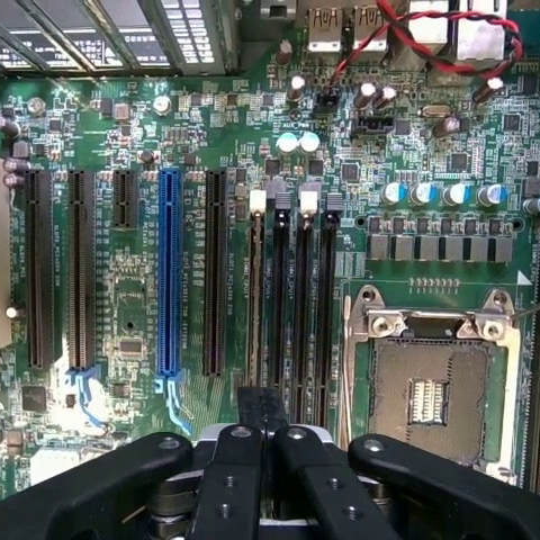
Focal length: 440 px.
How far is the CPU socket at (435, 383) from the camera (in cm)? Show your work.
Physical size ~ 7.8 cm
Opposite edges: (341, 380), (515, 386)
Size in pixels = sqrt((515 - 341)**2 + (386 - 380)**2) = 174 px
Distance from the camera = focal length * physical size / size in pixels = 440 * 7.8 / 174 = 19.7 cm
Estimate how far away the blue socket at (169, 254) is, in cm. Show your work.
Physical size ~ 9.1 cm
Opposite edges: (167, 377), (171, 168)
Size in pixels = sqrt((171 - 167)**2 + (377 - 168)**2) = 209 px
Distance from the camera = focal length * physical size / size in pixels = 440 * 9.1 / 209 = 19.2 cm
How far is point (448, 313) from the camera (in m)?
0.19
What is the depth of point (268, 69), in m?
0.19
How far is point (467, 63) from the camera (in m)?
0.16
